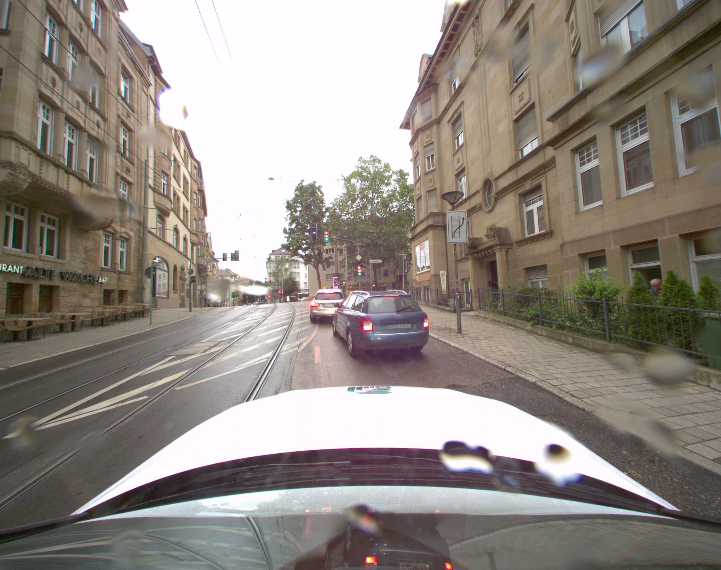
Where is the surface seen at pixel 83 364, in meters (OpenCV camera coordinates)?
(-6.54, 1.86, 6.26)

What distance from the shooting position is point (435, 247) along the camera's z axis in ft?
59.3

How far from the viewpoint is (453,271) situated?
17.4 metres

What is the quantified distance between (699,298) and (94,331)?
18747 mm

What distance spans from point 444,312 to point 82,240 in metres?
18.1

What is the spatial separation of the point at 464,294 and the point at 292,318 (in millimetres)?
10149

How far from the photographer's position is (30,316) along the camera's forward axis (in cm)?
1022

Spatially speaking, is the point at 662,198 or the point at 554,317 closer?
the point at 662,198

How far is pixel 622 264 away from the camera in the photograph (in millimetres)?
6885

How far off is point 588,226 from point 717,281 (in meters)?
2.87

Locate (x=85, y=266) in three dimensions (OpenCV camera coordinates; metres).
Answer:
(-13.74, -0.84, 13.23)

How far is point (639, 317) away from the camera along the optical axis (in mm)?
4898

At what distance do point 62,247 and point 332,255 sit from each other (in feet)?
173

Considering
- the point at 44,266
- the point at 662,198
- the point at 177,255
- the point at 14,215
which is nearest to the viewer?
the point at 662,198

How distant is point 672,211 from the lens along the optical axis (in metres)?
5.88

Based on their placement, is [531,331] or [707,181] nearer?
[707,181]

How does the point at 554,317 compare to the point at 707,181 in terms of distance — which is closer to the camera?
the point at 707,181

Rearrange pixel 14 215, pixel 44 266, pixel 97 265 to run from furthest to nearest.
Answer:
1. pixel 97 265
2. pixel 44 266
3. pixel 14 215

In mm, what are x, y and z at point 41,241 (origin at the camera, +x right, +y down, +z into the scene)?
(-13047, -1668, 10845)

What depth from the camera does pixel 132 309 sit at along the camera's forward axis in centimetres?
1577

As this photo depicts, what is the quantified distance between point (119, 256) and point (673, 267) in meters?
24.1

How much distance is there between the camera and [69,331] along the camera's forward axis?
1110 centimetres

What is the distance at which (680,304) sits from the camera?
4545 millimetres
